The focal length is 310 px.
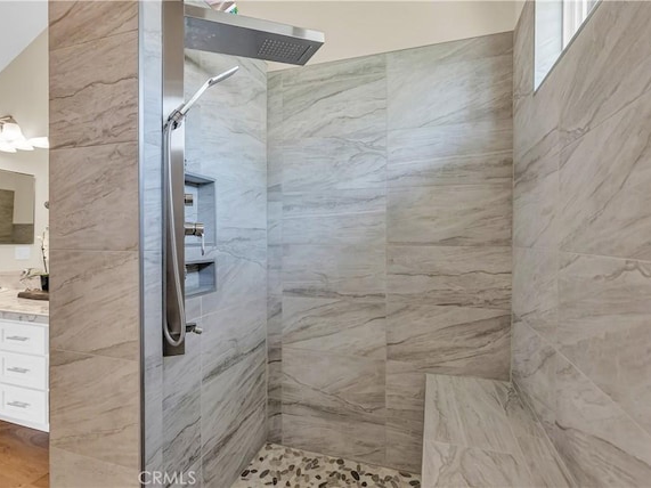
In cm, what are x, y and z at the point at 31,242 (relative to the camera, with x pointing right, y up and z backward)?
(-233, 1, -246)

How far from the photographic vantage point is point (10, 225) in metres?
2.43

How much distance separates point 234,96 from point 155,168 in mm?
771

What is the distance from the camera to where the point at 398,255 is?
175 centimetres

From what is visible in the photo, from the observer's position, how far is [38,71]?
2.36 meters

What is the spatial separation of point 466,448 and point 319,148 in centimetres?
157

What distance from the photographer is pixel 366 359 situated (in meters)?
1.80

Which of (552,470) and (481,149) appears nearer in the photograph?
(552,470)

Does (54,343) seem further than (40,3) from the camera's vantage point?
No

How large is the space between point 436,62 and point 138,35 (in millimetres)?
1384

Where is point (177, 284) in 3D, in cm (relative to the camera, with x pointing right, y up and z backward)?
(-53, -15, -112)

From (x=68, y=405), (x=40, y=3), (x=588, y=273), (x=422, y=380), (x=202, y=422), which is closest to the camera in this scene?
(x=588, y=273)

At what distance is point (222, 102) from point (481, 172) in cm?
135

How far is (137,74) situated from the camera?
1.03 metres

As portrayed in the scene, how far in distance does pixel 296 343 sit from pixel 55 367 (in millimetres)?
1144

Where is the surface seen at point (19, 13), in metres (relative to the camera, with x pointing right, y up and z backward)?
(-2.20, 1.66, -2.24)

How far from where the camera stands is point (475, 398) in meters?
1.44

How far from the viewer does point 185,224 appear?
121cm

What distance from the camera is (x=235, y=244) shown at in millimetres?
1666

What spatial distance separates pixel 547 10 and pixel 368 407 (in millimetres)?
2015

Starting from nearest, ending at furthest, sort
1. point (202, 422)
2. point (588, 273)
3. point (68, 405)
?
point (588, 273)
point (68, 405)
point (202, 422)

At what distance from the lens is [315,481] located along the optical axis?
5.50 ft

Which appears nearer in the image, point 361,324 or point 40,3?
point 361,324
